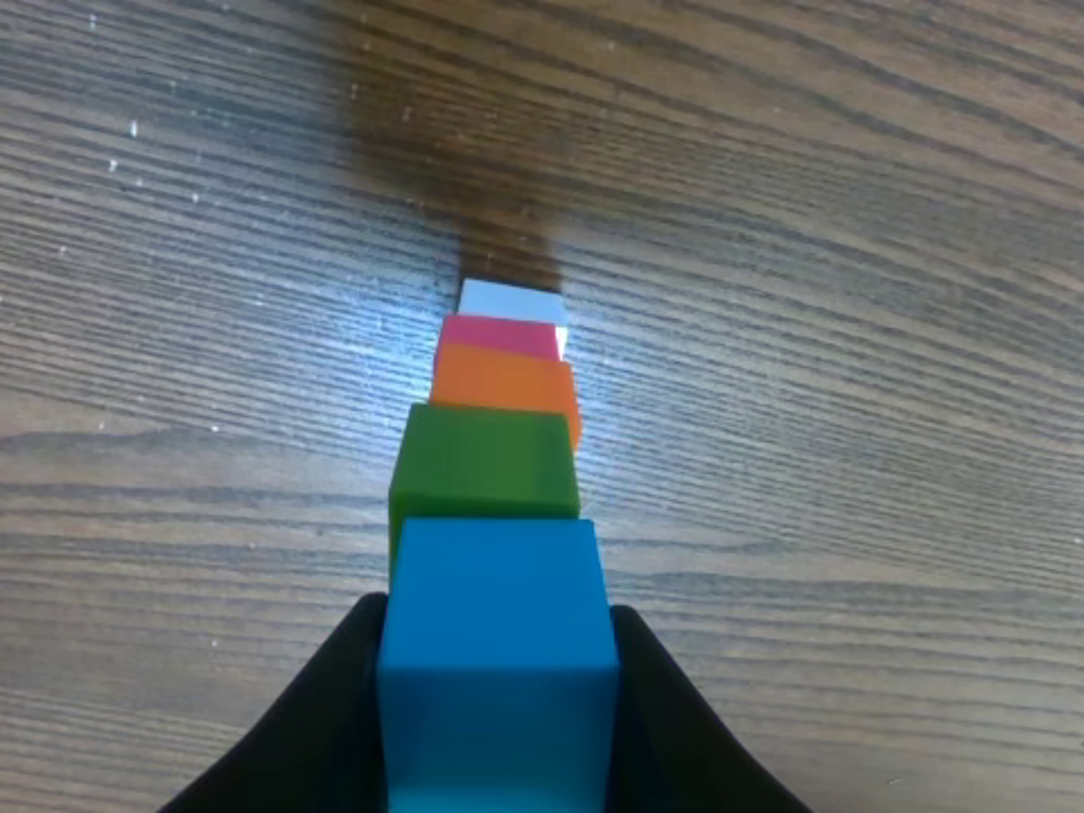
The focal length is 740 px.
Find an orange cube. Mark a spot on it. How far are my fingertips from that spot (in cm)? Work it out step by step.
Where the fingertips would meet: pixel (496, 641), depth ≈ 9.9 cm
Orange cube: pixel (493, 380), depth ≈ 13.2 cm
Ahead = object depth − fingertip depth = 13.2 − 9.9 = 3.3 cm
Right of the fingertips ≈ 0.0 cm
Down from the fingertips ≈ -3.7 cm
Distance = √(ahead² + right² + down²) = √(3.3² + 0.0² + (-3.7)²) = 5.0 cm
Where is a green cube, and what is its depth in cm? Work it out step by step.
Location: (484, 461)
Edges: (391, 485), (577, 485)
Span in pixels = 577 − 391 = 186 px
Actual span ≈ 2.6 cm
Depth = focal length × actual span / span in pixels = 740 × 2.6 / 186 = 10.3 cm
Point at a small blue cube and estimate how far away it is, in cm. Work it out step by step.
Location: (500, 647)
Edges: (378, 665), (617, 665)
Span in pixels = 617 − 378 = 239 px
Actual span ≈ 2.5 cm
Depth = focal length × actual span / span in pixels = 740 × 2.5 / 239 = 7.7 cm
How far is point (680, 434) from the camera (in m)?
0.209
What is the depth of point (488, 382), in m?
0.132
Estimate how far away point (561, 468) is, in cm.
10.7
